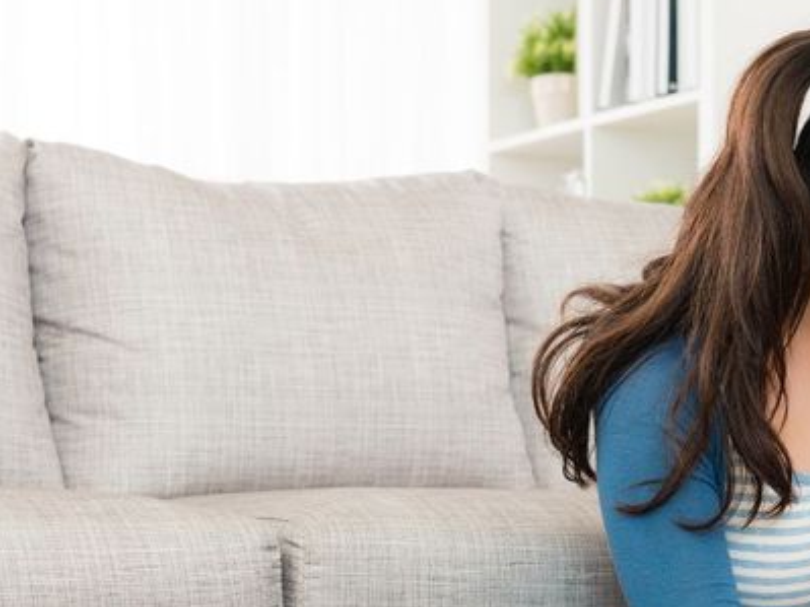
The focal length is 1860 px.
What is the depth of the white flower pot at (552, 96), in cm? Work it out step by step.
Endpoints: (552, 73), (552, 125)
Real span: about 11.1 cm
Span in pixels = 125 - 73 = 52 px
Distance = focal length * real span / span in pixels = 1860 * 11.1 / 52 = 397.0 cm
